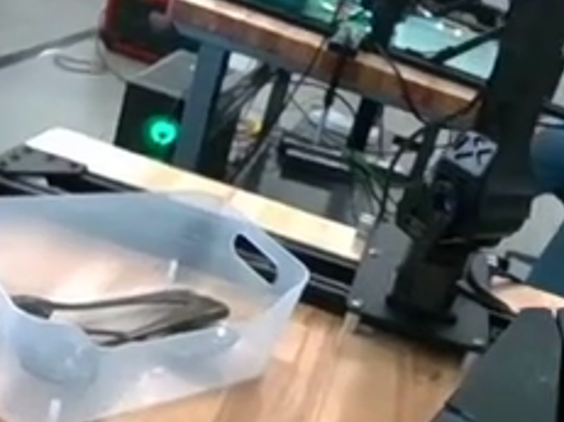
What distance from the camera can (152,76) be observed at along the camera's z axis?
228.6 cm

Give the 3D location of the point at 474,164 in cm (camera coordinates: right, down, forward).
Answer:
(15.4, -3.7, 62.2)

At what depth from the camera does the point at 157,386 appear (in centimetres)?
53.1

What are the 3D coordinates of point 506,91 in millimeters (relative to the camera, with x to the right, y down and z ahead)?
(176, -95, 605)

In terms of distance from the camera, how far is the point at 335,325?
671 mm

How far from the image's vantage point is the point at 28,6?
4327 millimetres

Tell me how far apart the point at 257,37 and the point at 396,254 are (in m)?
1.011

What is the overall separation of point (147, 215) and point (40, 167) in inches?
6.12

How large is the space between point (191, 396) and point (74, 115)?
278.3 cm

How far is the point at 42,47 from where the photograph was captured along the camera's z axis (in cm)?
381.9

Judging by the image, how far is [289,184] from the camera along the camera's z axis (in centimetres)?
267.0

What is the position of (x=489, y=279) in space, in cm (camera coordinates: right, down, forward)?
(20.8, 6.9, 77.7)

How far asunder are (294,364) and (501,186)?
0.701 feet

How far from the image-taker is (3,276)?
1.973 feet

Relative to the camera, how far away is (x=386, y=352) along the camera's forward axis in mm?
652

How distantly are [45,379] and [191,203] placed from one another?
20.8 centimetres

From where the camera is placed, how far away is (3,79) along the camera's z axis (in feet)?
10.990

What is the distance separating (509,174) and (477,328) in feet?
0.466
